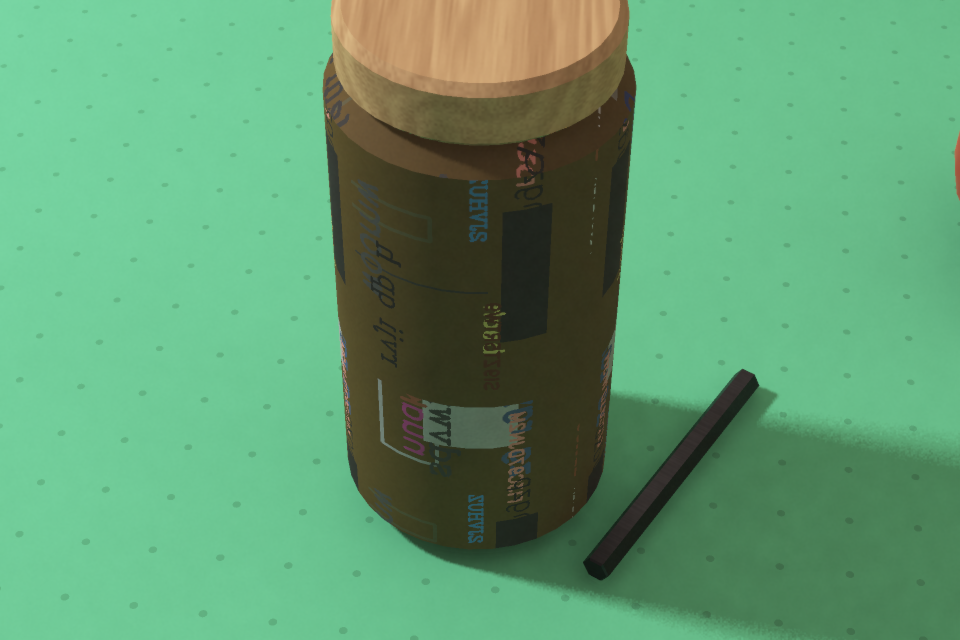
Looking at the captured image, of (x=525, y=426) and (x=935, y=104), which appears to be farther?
(x=935, y=104)

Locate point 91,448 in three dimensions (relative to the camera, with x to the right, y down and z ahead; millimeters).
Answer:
(-100, 33, 454)

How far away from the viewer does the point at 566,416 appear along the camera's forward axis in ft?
1.317

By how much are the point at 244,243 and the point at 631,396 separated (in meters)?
0.124

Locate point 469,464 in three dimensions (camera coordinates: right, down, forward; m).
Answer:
(-0.002, 0.033, 0.402)

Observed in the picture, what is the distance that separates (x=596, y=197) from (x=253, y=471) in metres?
0.136

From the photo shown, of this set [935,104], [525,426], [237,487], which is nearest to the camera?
[525,426]

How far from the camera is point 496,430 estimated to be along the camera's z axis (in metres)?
0.394

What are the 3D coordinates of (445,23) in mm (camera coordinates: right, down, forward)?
(-7, -58, 347)

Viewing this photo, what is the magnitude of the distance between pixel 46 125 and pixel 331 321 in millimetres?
128

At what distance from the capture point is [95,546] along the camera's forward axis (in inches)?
16.97

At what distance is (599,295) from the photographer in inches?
15.11

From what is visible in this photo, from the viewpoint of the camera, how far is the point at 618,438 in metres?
0.458

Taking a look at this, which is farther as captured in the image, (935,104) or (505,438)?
(935,104)

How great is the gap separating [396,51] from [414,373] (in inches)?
3.08

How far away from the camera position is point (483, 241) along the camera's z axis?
0.355 meters

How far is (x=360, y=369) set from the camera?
40.0 centimetres

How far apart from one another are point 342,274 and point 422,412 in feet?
0.117

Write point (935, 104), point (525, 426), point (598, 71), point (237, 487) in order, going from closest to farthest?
point (598, 71), point (525, 426), point (237, 487), point (935, 104)

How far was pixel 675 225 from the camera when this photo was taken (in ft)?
1.699

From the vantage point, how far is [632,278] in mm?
501

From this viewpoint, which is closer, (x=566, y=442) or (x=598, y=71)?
(x=598, y=71)

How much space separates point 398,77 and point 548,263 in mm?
53
